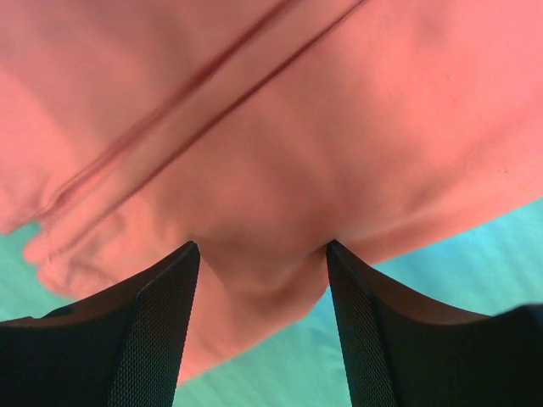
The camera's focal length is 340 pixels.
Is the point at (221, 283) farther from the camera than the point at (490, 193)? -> Yes.
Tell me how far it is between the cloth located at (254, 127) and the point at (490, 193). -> I'd say 95 millimetres.
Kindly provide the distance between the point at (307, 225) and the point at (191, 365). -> Somewhere around 114 millimetres.
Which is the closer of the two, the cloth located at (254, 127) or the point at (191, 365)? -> The cloth located at (254, 127) is closer to the camera.
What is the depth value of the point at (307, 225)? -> 140 millimetres.
